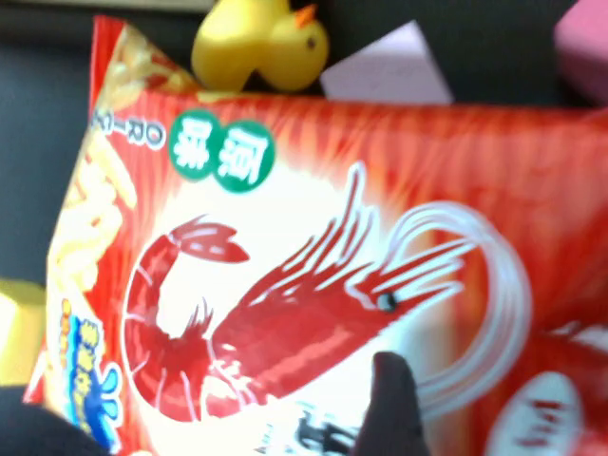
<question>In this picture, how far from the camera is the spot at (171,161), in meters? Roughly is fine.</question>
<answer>0.16</answer>
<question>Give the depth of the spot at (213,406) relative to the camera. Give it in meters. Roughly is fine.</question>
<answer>0.15</answer>
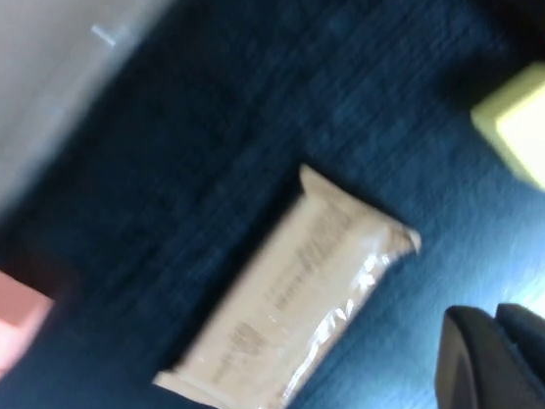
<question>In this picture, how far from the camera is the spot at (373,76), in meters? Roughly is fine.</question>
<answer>0.27</answer>
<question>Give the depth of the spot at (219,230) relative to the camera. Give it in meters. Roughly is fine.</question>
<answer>0.28</answer>
